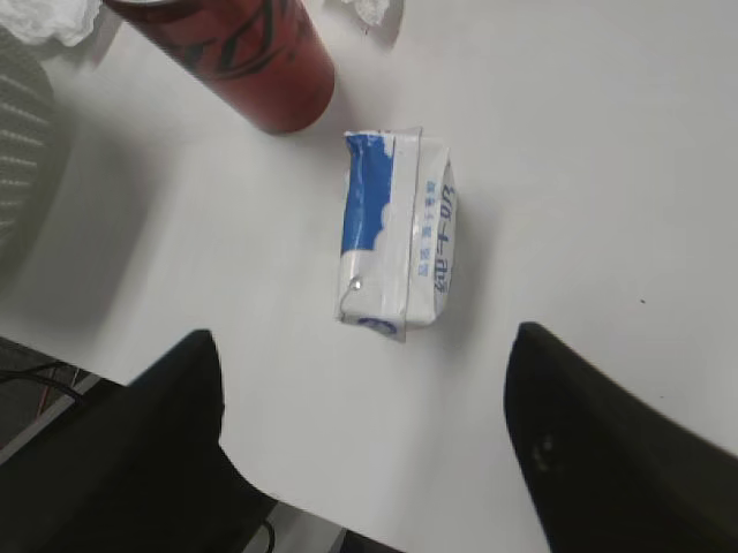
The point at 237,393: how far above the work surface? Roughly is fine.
approximately 0in

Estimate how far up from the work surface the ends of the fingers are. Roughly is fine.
approximately 6in

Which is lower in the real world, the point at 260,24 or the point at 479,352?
the point at 479,352

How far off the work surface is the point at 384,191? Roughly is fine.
approximately 4in

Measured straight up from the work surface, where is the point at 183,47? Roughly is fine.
approximately 4in

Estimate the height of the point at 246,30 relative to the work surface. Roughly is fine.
approximately 4in

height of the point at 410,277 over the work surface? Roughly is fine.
approximately 4in

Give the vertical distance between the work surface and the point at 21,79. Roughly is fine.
approximately 3in

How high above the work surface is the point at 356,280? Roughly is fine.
approximately 4in

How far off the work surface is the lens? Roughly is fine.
approximately 11in

